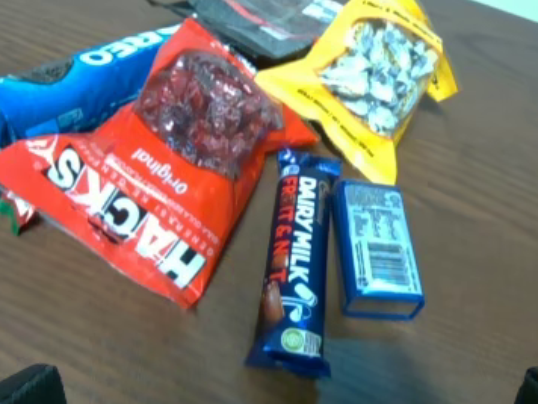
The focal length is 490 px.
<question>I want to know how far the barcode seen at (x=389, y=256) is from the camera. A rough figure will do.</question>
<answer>I'd say 0.25 metres.</answer>
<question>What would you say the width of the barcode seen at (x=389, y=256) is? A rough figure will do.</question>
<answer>roughly 0.02 metres</answer>
